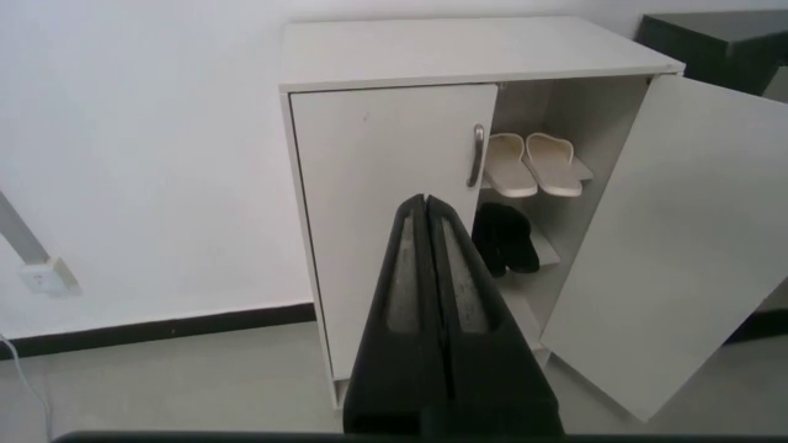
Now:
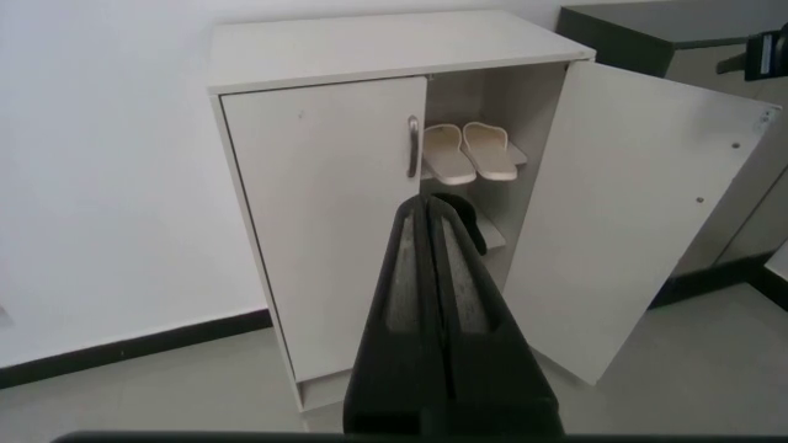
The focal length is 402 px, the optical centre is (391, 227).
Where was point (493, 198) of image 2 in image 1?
[552, 214]
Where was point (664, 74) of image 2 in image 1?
[762, 92]
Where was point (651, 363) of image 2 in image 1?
[713, 406]
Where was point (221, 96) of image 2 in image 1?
[290, 94]
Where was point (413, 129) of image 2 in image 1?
[478, 138]
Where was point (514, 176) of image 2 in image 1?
[578, 192]
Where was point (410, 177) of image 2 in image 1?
[470, 187]
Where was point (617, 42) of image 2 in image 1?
[710, 56]
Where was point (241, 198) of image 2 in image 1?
[300, 196]
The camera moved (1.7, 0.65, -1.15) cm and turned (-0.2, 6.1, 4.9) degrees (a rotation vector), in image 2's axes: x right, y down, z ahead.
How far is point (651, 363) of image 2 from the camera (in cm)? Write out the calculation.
In image 1: (713, 406)
Lens distortion: small
Corrected for the turn = (713, 406) rotated by (0.2, -6.1, -4.9) degrees = (660, 367)
Parallax in x = 660 - 651 = 9 px, too small to triangulate
Depth: about 107.3 cm
